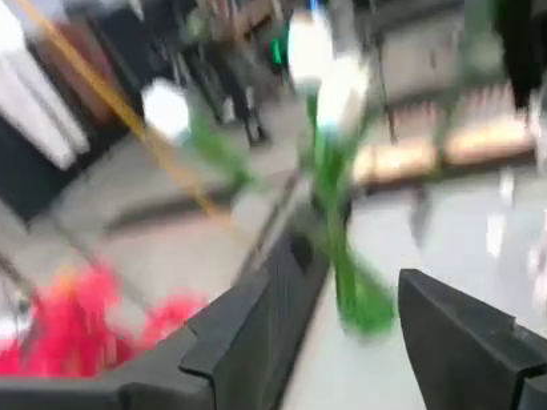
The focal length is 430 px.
What's the distance to the spot at pixel (254, 63) from the camera position? Answer: 15.4 ft.
How far is the spot at pixel (48, 103) away from the spot at pixel (254, 63)? Answer: 7.5 ft.
Of the spot at pixel (344, 373) and the spot at pixel (204, 354), which has the smaller depth? Answer: The spot at pixel (204, 354).
The spot at pixel (184, 238) and the spot at pixel (270, 116): which one is nearer to the camera? Answer: The spot at pixel (184, 238).
Which is nearest the camera out of the spot at pixel (330, 91) and the spot at pixel (48, 103)? Answer: The spot at pixel (330, 91).
Please give distance of the spot at pixel (184, 238) from the spot at pixel (204, 354). Answer: 10.1 ft.
